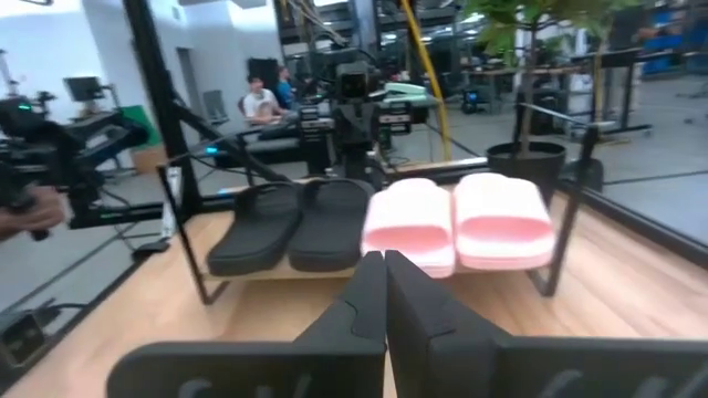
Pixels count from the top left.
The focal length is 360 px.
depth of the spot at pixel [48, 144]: 70.7 cm
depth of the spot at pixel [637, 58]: 450.8 cm
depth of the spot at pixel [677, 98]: 512.3 cm
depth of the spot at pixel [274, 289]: 45.5 cm
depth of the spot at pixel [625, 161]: 343.6 cm
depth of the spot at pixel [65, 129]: 73.4 cm
